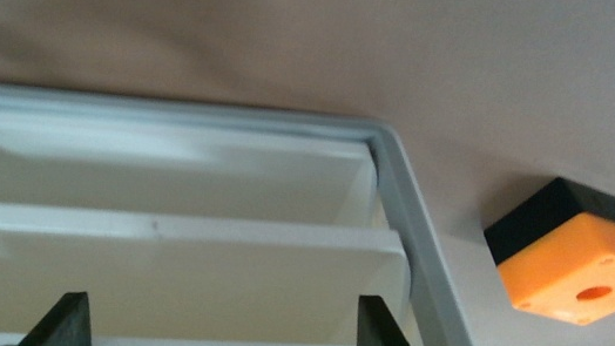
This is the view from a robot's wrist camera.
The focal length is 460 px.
Where does the pulled-out drawer seen at (407,202) lie vertically with respect to the gripper's line of approach, according to the wrist camera? Answer in millimeters. Answer: up by 26
In the direction the gripper is pointing, how far off is the pulled-out drawer seen at (407,202)? Answer in millimeters. Answer: 81
How far sideways must you move the gripper to be aligned with the pulled-out drawer seen at (407,202)? Answer in millimeters. Answer: right by 93
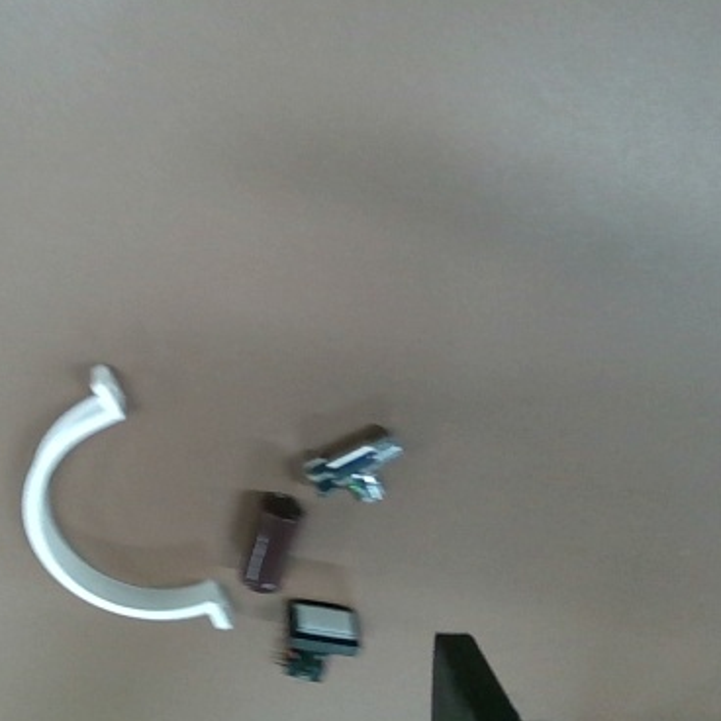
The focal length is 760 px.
In the direction the gripper is pointing, how far off is the clip seen at (44,522)? Answer in millimeters. Answer: 314
How far sideways must you move the gripper to be aligned with the clip seen at (44,522)? Answer in millimeters. Answer: left by 125
